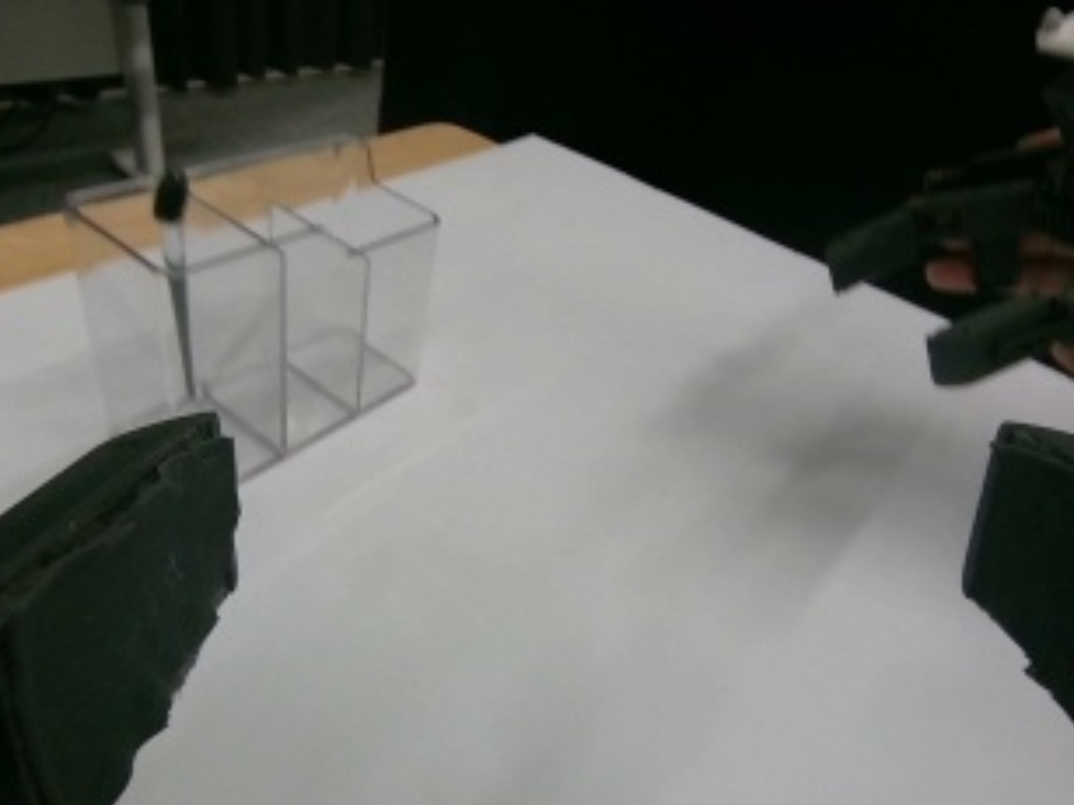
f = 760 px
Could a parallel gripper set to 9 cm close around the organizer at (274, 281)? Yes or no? No
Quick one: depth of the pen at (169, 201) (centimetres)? Roughly 27.3 cm from the viewpoint.
